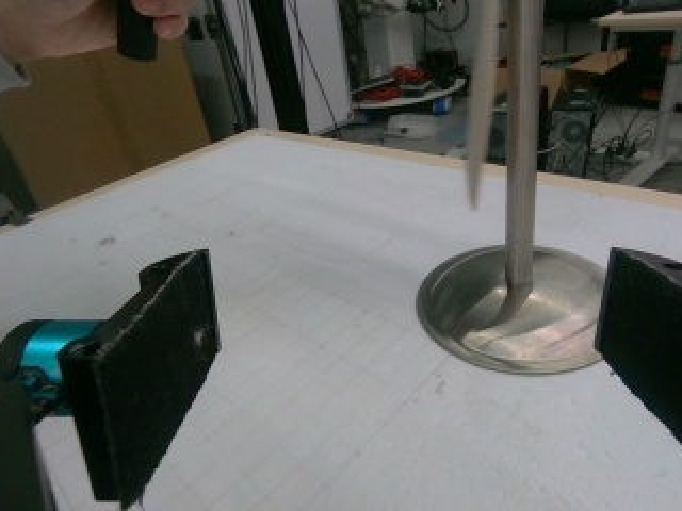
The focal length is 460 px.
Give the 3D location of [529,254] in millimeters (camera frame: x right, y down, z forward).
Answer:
(128, -1, 309)

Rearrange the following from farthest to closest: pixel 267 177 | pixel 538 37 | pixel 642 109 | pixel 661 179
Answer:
pixel 642 109 > pixel 661 179 > pixel 267 177 > pixel 538 37

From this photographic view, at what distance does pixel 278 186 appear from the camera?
0.610m

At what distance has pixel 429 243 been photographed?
42.4 cm

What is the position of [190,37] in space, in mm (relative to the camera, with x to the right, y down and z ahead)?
(-728, -1062, 2264)

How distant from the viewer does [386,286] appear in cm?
37.9

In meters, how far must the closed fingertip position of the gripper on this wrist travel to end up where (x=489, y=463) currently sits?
0.169

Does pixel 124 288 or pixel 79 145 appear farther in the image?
pixel 79 145

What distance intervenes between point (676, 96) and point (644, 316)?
80.07 inches

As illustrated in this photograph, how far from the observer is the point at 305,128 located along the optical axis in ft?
5.277

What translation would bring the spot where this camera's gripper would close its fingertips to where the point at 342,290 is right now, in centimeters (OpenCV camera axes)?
(-1.2, 2.3, 27.1)

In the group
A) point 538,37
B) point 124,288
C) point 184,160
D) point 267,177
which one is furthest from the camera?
point 184,160

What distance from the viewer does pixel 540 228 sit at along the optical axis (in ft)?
1.358

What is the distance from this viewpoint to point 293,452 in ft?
0.850

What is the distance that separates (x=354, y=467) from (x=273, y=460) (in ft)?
0.151

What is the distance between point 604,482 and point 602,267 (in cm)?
18.6

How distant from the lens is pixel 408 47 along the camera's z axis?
311.1 cm

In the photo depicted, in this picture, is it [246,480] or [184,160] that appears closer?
[246,480]

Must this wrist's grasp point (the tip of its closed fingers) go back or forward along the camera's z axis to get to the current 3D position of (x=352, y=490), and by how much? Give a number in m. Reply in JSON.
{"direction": "forward", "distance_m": 0.122}

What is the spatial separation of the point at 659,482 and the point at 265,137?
74.1 centimetres

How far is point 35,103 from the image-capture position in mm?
1712

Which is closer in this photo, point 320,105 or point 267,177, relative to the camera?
point 267,177

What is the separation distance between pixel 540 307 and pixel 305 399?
17.0cm

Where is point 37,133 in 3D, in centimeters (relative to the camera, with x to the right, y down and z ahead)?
(-113.1, -45.8, 175.7)

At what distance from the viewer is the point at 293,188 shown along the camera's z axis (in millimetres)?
592

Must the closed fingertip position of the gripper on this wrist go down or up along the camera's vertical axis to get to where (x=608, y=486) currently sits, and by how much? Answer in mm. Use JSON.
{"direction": "down", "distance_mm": 103}

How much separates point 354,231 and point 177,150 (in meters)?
1.785
